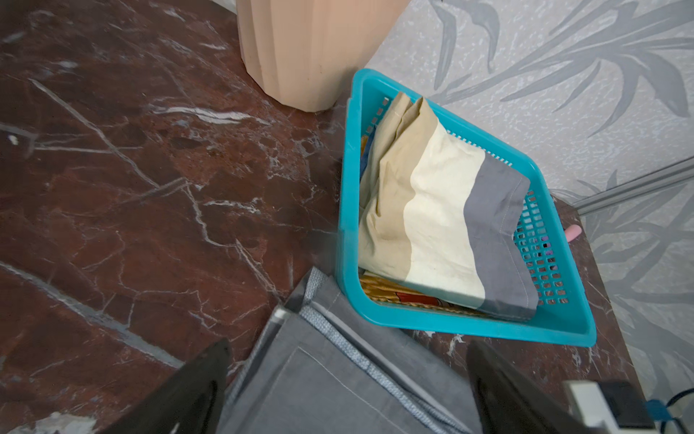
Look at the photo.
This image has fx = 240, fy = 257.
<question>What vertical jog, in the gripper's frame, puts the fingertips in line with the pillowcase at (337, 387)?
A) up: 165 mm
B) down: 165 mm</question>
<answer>B</answer>
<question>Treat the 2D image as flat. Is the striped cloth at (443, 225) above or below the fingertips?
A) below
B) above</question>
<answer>B</answer>
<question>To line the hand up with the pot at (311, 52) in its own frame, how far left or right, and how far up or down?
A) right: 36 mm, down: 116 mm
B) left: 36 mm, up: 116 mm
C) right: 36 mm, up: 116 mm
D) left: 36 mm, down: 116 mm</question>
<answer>B</answer>
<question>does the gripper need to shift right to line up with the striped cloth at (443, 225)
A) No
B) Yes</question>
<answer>B</answer>
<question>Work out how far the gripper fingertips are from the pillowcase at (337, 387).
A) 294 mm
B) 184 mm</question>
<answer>B</answer>
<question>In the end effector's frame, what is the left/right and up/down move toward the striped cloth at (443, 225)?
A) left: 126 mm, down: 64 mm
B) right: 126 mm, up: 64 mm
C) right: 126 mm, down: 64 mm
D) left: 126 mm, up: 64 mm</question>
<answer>C</answer>
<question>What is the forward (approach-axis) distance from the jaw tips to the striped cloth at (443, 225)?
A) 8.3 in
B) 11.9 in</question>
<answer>A</answer>
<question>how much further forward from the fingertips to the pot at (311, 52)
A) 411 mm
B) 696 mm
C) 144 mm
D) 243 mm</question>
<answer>D</answer>
